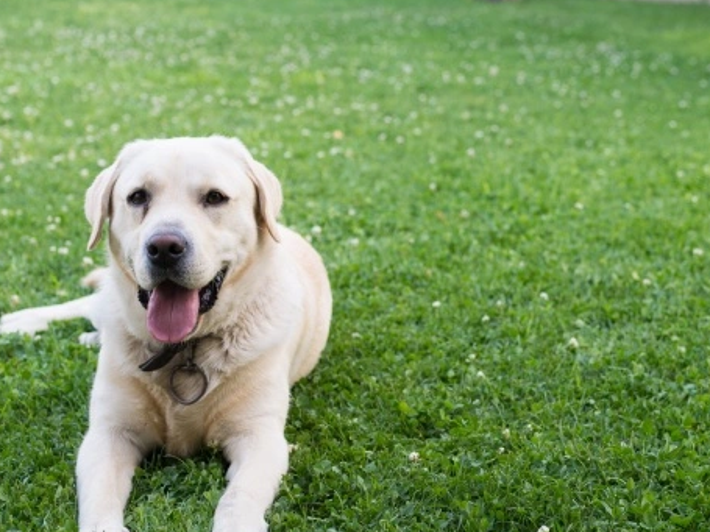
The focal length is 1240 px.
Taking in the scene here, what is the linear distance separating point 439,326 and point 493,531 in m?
1.78

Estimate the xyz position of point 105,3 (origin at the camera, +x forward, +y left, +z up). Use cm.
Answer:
(1916, 383, 402)

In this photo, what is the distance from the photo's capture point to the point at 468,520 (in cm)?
342

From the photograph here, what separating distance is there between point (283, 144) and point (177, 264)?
516 centimetres

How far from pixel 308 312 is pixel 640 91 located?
7.56 metres

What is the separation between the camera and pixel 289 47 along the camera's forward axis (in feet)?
46.7

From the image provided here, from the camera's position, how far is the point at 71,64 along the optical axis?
12641 millimetres

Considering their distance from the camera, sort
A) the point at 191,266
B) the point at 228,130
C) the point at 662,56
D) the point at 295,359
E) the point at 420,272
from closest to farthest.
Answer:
the point at 191,266 < the point at 295,359 < the point at 420,272 < the point at 228,130 < the point at 662,56

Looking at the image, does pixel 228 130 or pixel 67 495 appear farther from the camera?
pixel 228 130

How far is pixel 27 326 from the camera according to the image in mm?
5063

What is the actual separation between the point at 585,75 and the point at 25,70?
18.0 feet

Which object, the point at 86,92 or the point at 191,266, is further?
the point at 86,92

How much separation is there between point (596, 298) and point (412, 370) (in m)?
1.20

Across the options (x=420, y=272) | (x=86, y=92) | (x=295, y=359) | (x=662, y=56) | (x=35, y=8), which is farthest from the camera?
(x=35, y=8)

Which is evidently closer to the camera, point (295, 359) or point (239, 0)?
point (295, 359)

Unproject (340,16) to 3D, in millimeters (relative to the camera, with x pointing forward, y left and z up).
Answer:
(17534, 194, 3533)

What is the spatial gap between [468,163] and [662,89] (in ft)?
12.8

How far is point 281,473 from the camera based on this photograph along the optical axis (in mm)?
3672

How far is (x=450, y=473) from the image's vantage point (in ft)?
12.3

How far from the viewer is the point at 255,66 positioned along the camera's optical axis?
12.7 meters

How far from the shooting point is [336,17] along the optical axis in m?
17.3

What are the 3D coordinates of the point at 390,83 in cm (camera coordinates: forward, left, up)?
(1163, -34, 172)

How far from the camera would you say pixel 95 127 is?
939 centimetres
